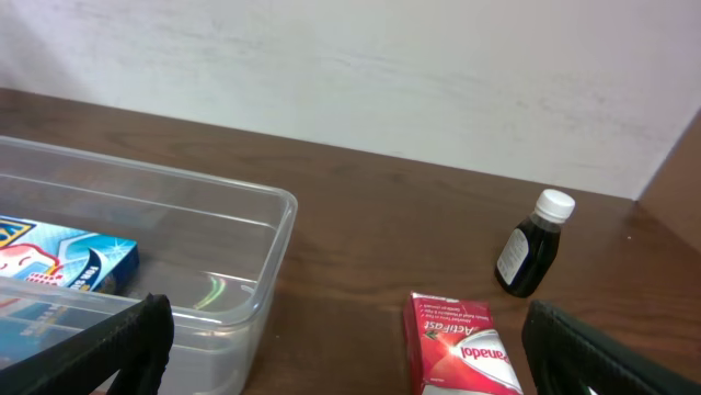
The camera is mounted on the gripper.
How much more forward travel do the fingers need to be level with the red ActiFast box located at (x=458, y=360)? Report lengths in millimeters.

106 mm forward.

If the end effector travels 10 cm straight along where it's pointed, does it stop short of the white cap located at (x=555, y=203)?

Yep.

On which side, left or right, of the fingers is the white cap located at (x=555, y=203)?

Right for the white cap located at (x=555, y=203).

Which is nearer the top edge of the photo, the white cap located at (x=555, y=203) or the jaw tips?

The white cap located at (x=555, y=203) is closer to the top edge than the jaw tips.

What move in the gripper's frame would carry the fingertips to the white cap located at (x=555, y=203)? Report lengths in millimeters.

Using the gripper's own axes, the move from the fingertips to the white cap located at (x=555, y=203) is 191 mm right, 71 mm down and 224 mm forward.

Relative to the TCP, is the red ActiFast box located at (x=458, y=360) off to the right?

Yep.

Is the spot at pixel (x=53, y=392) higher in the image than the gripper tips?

Nope.

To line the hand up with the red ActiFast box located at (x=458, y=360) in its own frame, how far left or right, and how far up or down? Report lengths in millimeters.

It's 77 mm right and 136 mm down in the gripper's frame.

